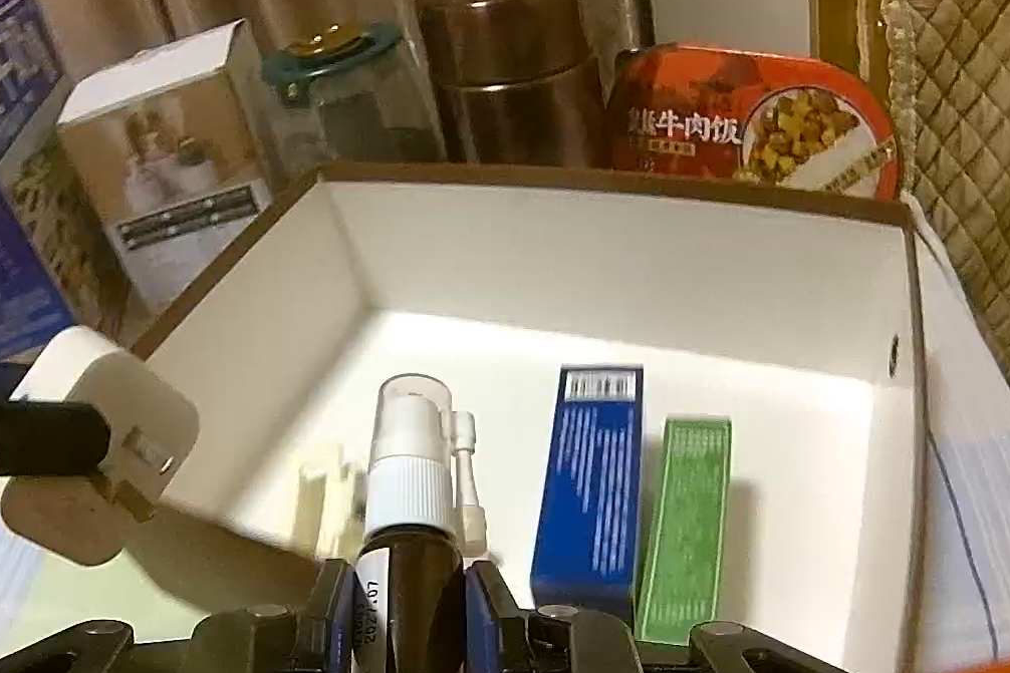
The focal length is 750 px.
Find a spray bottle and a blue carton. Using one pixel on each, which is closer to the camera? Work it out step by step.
Spray bottle: pixel (424, 518), depth ≈ 14.2 cm
Blue carton: pixel (586, 549), depth ≈ 27.1 cm
Compare the depths: 14.2 < 27.1
Answer: spray bottle
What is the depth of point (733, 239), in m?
0.346
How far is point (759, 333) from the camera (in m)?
0.378
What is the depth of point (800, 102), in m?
0.405
